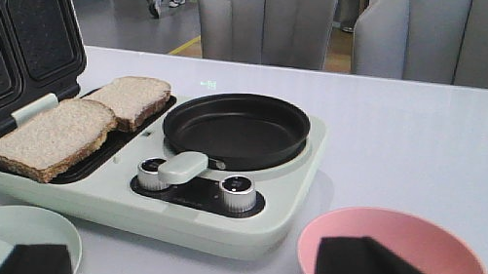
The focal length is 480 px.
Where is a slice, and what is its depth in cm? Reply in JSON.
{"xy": [64, 134], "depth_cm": 53.4}
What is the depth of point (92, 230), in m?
0.500
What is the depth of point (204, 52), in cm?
181.5
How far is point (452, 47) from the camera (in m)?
1.198
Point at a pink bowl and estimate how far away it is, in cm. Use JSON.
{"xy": [422, 243], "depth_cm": 39.8}
